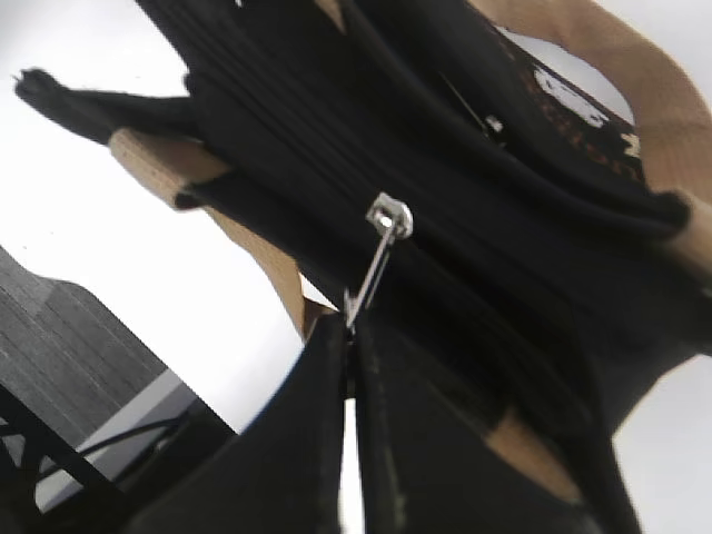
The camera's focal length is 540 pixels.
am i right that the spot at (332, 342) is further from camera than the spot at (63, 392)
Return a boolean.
false
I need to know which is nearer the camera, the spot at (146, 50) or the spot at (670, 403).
the spot at (670, 403)
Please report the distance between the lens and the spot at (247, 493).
0.061 m
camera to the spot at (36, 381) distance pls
1.466 m
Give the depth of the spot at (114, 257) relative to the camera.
0.393 m
